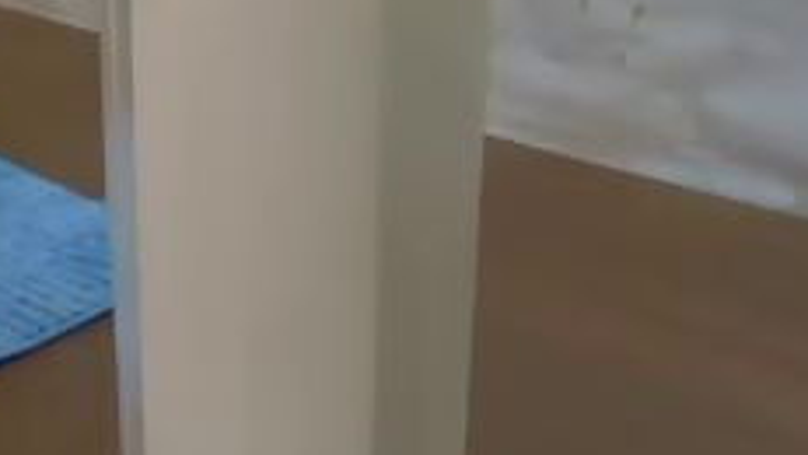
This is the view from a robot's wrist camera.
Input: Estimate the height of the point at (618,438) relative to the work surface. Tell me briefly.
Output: It's 0.000 m up.
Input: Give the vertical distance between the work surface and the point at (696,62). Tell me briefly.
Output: It's 0.057 m up.
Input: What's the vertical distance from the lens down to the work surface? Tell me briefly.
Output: It's 0.240 m up.
